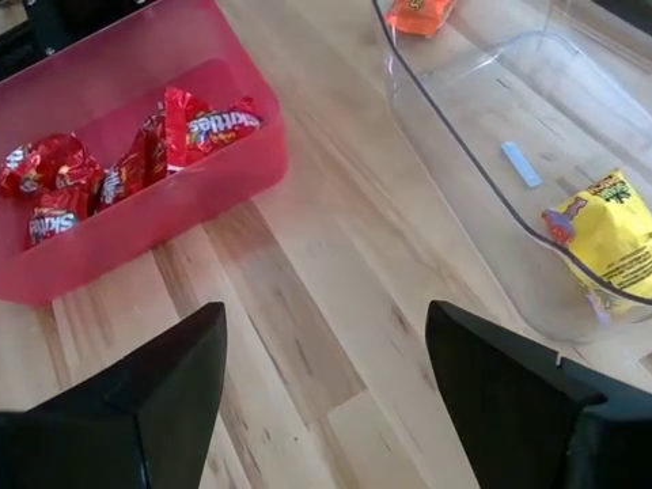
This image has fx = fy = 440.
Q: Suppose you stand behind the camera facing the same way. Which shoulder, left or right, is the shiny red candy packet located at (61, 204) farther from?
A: right
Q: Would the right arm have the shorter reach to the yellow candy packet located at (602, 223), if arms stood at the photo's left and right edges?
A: yes
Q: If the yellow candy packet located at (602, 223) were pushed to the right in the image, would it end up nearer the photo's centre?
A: no
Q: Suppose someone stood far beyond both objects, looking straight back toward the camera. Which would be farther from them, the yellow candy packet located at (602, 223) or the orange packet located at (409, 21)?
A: the yellow candy packet
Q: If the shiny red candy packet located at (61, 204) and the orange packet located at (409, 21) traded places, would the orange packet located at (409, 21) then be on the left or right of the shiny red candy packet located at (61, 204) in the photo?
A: left
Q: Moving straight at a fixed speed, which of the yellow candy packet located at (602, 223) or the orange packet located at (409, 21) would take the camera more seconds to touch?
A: the orange packet
